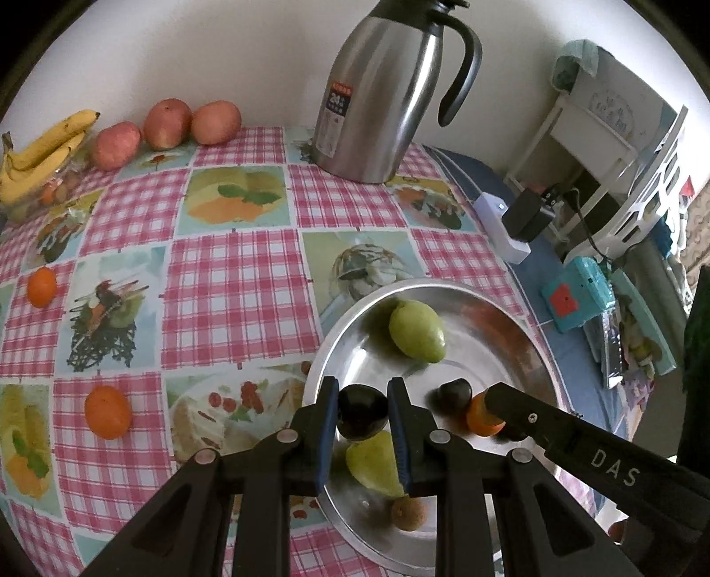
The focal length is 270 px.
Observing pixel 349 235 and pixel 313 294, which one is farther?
pixel 349 235

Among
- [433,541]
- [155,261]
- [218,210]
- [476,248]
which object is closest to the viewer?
[433,541]

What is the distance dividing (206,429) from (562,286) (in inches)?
15.57

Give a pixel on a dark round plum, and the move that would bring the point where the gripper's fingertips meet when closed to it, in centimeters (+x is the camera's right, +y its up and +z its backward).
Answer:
(361, 412), offset (0.1, -0.8, 1.8)

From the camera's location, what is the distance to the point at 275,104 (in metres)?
0.31

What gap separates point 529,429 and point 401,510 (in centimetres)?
9.2

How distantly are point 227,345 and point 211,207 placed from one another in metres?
0.14

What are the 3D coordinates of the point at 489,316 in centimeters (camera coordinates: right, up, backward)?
(11.7, -0.3, -22.7)

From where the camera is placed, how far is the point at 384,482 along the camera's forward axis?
130 millimetres

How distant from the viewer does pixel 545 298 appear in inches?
12.12

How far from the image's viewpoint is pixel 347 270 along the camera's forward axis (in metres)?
0.23

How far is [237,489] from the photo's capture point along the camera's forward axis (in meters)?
0.06

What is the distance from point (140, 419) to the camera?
128mm

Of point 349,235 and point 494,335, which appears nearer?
point 494,335

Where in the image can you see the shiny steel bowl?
[527, 329]

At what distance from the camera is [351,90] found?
8.36 inches

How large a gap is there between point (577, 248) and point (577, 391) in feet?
0.87

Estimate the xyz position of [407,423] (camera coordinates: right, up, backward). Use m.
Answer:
(0.016, -0.037, -0.085)

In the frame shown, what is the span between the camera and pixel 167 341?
15.9 centimetres
